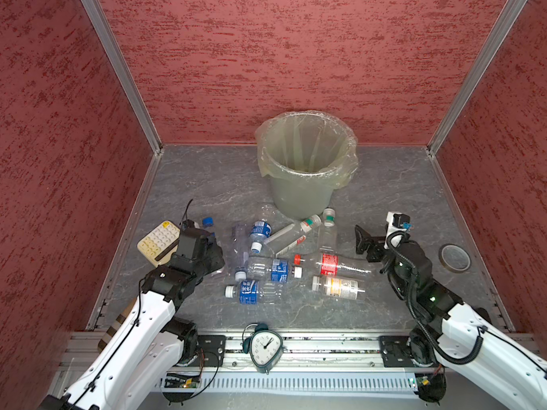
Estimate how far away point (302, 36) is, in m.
0.897
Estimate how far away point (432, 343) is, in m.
0.569
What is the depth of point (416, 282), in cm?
60.2
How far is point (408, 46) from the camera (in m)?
0.925
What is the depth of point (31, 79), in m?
0.651
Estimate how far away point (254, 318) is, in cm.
81.6
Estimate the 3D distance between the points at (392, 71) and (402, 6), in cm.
20.9
